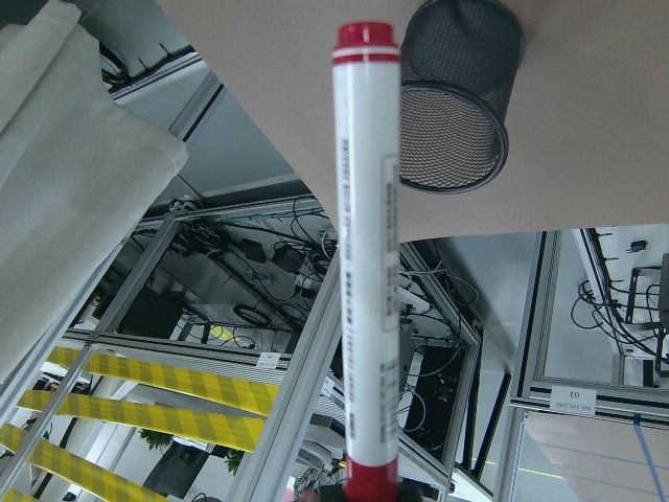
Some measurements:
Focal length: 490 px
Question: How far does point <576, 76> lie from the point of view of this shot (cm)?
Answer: 32.0 cm

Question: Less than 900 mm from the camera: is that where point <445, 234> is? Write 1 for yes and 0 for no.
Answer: 1

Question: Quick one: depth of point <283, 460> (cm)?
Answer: 66.4 cm

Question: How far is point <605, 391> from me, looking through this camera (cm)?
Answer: 92.2 cm

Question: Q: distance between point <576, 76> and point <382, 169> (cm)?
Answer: 28.4 cm

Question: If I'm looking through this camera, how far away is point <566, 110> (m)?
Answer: 0.344 m

